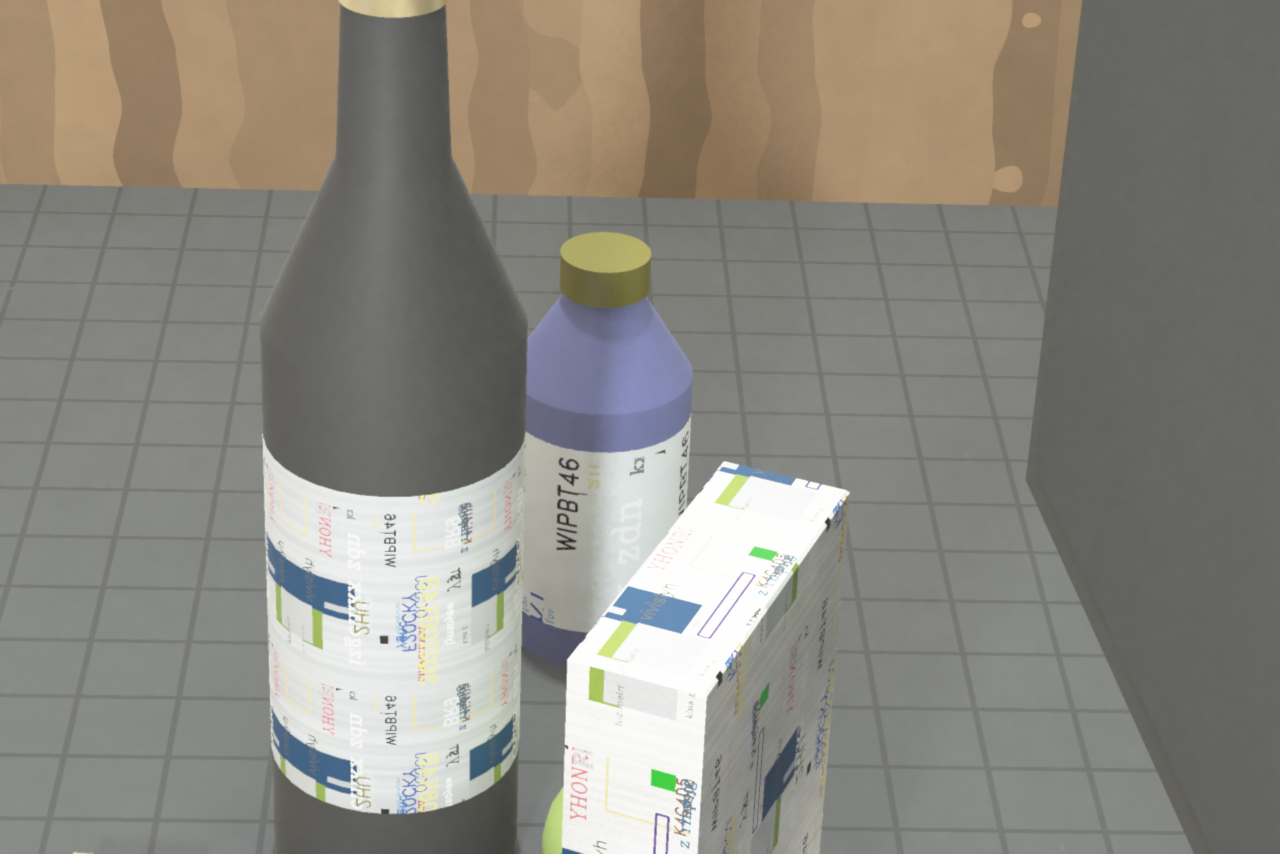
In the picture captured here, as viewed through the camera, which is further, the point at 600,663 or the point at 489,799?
the point at 489,799

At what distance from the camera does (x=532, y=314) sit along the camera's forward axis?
125.9cm

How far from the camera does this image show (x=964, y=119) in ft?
4.42

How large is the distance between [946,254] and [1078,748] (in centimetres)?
36.9

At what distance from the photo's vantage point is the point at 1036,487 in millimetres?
895

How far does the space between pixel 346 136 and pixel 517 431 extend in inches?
4.00

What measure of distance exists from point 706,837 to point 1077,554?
0.18 m

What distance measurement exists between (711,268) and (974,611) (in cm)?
28.0

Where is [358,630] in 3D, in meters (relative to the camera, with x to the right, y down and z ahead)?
(-0.081, 0.058, 0.861)

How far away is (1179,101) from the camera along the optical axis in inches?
29.27

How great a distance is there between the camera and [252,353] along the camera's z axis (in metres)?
1.22

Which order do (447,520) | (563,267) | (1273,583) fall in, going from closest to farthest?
(1273,583) → (447,520) → (563,267)

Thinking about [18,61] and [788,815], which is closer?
[788,815]

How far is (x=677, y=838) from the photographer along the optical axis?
712mm

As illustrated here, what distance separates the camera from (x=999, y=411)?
120.2cm

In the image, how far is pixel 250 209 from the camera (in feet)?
4.38

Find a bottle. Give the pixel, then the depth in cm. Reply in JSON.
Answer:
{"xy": [598, 441], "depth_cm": 98.8}

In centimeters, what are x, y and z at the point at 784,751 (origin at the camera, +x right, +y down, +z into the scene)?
(3.7, 8.3, 76.7)
